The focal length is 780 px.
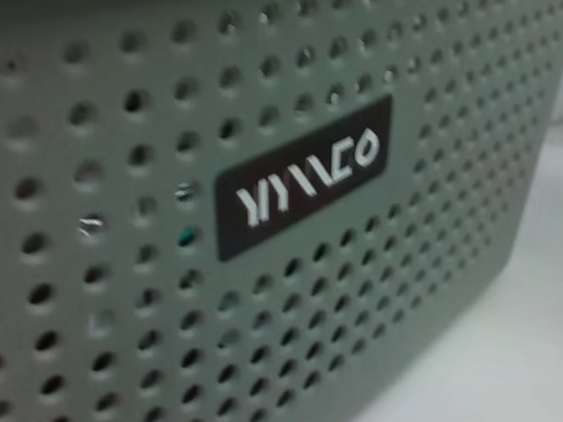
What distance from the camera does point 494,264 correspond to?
0.997ft

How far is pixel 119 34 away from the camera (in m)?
0.125

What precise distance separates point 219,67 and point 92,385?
0.065 meters

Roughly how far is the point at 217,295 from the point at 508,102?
129 mm

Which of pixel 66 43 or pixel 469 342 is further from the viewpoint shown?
pixel 469 342

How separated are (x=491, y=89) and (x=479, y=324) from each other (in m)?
0.109

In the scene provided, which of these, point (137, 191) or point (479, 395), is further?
point (479, 395)

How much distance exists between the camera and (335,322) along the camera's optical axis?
8.21 inches

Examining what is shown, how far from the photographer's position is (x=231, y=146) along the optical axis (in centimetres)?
15.3

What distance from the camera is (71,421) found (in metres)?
0.152

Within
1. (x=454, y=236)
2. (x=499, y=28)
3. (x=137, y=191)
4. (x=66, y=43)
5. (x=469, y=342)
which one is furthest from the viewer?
(x=469, y=342)

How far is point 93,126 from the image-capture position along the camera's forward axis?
0.130m

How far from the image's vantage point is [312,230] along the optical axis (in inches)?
7.26

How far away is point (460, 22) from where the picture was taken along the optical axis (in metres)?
0.202

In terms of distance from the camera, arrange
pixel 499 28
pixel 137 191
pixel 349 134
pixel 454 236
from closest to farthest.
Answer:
pixel 137 191
pixel 349 134
pixel 499 28
pixel 454 236

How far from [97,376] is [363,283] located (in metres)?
0.088

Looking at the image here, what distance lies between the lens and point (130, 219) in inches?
5.61

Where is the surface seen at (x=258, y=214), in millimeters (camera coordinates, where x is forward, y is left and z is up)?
(167, 5, -1)

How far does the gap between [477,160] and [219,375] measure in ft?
0.366

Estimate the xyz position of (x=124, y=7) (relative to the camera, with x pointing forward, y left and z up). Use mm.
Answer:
(124, 24, 32)

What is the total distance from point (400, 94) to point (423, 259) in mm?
65

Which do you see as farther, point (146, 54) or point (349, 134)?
point (349, 134)

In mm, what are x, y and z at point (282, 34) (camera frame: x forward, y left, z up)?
(152, 0, 34)
